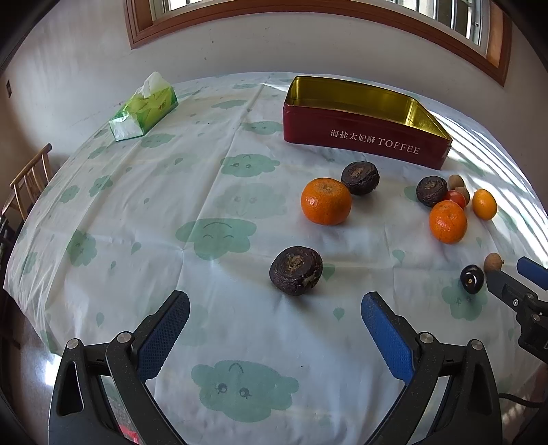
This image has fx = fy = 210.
- Would it be wrong to call the green tissue pack at x=154, y=99 the smaller one compared with the dark wrinkled round fruit at x=295, y=271?
= yes
- Claim one: the green tissue pack at x=154, y=99 sits left of the dark wrinkled round fruit at x=295, y=271. Claim two: the green tissue pack at x=154, y=99 sits right of the dark wrinkled round fruit at x=295, y=271. Which claim is false, the second claim or the first claim?
= the second claim
- Is it a mistake to think the green tissue pack at x=154, y=99 is larger in real life than the dark wrinkled round fruit at x=295, y=271?
= no
- Seen from the camera, in which direction would pushing the green tissue pack at x=154, y=99 sideways first bring it nearer to the dark wrinkled round fruit at x=295, y=271: left or right?
= right
- Stretching a string straight from the camera to each, which of the green tissue pack at x=154, y=99 or the dark wrinkled round fruit at x=295, y=271 needs more string?
= the green tissue pack
